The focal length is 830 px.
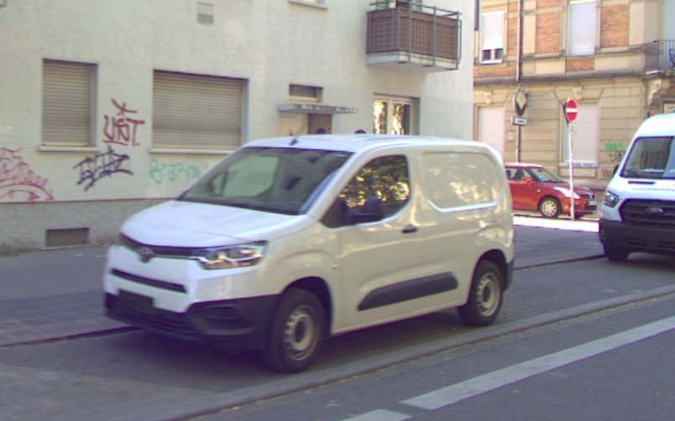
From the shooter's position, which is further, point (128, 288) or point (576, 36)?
point (576, 36)

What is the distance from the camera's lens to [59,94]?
460 inches

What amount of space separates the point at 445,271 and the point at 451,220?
1.46ft

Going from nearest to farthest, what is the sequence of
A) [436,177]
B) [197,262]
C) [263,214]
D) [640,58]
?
[197,262]
[263,214]
[436,177]
[640,58]

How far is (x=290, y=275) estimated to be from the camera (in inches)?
248

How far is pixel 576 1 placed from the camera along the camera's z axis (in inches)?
1358

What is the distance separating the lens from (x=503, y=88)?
36.5 m

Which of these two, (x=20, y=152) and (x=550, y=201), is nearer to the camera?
(x=20, y=152)

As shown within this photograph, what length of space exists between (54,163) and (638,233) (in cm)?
897

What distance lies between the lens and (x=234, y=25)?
14.2 m

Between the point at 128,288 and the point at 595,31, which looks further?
the point at 595,31

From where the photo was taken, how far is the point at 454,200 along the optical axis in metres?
8.13

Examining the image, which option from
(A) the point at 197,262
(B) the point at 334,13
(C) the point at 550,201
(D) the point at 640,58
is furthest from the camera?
(D) the point at 640,58

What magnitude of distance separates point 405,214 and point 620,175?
8.24m

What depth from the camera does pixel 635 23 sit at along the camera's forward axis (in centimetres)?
3307

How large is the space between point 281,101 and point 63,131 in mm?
4560

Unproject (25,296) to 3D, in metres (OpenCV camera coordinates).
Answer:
(-3.13, 0.86, 8.04)

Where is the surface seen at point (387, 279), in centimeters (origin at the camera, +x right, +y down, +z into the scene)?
(38, 56, 727)

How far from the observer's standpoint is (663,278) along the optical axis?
12.4m

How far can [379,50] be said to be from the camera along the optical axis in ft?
55.7

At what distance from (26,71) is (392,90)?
8877 mm

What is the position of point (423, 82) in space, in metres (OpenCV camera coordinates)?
(1.79, -2.69, 18.72)

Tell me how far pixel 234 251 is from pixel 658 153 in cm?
1163
